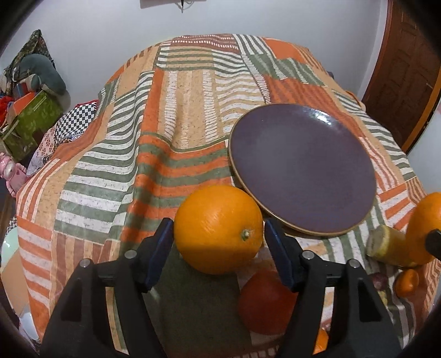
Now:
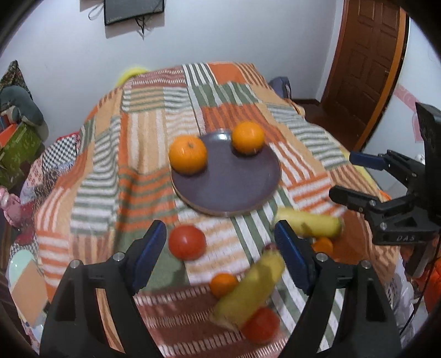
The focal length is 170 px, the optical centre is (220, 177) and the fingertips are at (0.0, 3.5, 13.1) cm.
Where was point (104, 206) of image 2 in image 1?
[110, 194]
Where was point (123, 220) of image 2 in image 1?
[139, 223]
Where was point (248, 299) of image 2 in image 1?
out of view
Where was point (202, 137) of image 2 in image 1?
[272, 107]
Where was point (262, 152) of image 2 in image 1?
[351, 143]
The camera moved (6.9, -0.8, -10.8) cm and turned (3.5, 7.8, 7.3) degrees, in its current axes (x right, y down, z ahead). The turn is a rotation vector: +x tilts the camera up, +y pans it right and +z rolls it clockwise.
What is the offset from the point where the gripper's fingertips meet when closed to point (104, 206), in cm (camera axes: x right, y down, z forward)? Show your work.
In image 1: (110, 194)
Lens distortion: too large to triangulate
Depth by eye ≈ 24.6 cm
Right of the camera ≈ -20.5 cm
Down from the camera ≈ 5.1 cm
Offset = (right, down, depth) − fingertips = (-20.5, 5.1, 24.6) − (0.0, 3.5, 13.1) = (-20.5, 1.6, 11.5) cm
Between the fingers? no
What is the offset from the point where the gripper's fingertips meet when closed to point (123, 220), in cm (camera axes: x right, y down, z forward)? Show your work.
In image 1: (139, 223)
Lens distortion: too large to triangulate
Depth by eye ≈ 22.7 cm
Right of the camera ≈ -15.2 cm
Down from the camera ≈ 6.7 cm
Offset = (right, down, depth) − fingertips = (-15.2, 6.7, 22.7) − (0.0, 3.5, 13.1) = (-15.2, 3.2, 9.6) cm
Between the fingers? no
